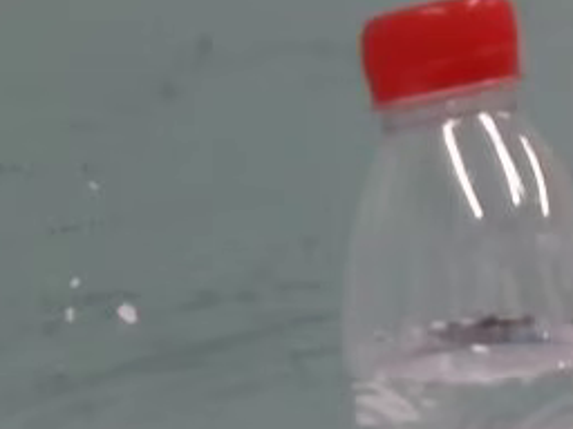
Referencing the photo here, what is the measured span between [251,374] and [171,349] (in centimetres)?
4.3

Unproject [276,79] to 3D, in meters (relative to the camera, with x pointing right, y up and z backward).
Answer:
(-0.005, 0.060, -0.615)

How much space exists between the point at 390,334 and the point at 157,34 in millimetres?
324

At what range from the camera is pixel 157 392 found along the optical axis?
593 mm

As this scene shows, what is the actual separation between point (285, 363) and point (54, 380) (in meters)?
0.11

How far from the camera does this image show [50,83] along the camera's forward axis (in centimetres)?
56.5

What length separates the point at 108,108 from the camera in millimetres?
577

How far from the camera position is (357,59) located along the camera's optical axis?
63.4 centimetres

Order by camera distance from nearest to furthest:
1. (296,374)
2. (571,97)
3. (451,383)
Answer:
(451,383) → (296,374) → (571,97)

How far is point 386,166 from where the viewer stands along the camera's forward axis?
0.978ft

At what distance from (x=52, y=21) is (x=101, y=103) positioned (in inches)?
1.55

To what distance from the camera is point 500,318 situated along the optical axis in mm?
281

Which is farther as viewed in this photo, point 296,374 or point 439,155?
point 296,374

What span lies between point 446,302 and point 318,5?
35.7 centimetres

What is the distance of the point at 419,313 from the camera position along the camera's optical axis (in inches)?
11.28

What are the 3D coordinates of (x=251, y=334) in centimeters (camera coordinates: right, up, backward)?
(-1.5, -5.4, -61.5)

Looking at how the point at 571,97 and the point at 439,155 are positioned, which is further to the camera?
the point at 571,97

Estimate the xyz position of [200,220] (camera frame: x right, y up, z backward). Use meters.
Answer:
(-0.038, -0.002, -0.600)

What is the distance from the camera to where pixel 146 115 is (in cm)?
58.6

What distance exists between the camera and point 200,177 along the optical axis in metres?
0.60

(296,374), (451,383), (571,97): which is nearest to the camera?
(451,383)

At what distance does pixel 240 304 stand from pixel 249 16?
5.01 inches
